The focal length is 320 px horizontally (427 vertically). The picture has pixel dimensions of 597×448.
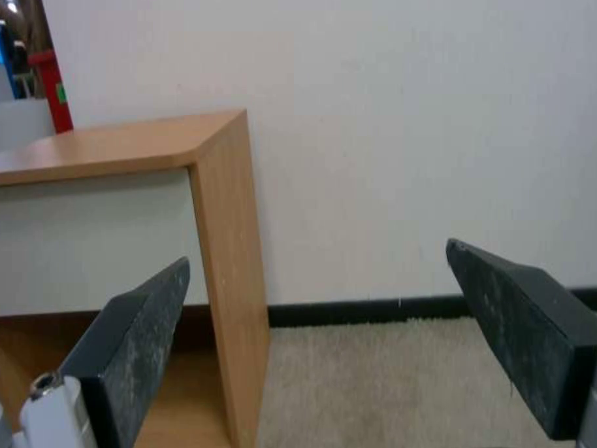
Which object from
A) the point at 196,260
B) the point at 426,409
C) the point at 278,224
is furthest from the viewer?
the point at 278,224

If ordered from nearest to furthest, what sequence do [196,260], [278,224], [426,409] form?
[196,260] → [426,409] → [278,224]

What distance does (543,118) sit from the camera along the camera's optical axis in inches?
27.48

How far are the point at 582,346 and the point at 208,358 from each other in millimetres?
696

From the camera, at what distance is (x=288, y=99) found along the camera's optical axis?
2.318 ft

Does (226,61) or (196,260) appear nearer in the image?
(196,260)

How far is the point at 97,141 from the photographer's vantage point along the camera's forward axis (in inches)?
21.03

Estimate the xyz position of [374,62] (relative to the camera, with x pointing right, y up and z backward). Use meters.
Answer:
(0.161, 0.257, -0.680)

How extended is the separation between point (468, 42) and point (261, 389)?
0.704 meters

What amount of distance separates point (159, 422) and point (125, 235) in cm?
29.8

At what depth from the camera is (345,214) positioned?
30.52 inches

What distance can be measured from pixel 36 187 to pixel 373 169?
617 mm

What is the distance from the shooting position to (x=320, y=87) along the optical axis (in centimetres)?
69.8

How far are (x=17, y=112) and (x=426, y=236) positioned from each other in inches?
47.31

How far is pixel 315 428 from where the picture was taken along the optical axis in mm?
634

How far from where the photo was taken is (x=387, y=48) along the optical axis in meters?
0.673

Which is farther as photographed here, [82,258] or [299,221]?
[299,221]

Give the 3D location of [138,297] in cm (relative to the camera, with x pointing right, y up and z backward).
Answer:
(-4.8, -1.7, -9.6)

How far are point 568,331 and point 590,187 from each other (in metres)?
0.897

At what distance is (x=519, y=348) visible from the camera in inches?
3.60

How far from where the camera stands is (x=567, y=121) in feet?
2.292

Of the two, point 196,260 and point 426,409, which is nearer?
point 196,260

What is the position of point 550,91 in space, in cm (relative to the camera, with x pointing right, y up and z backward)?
(53.7, 21.1, -68.3)
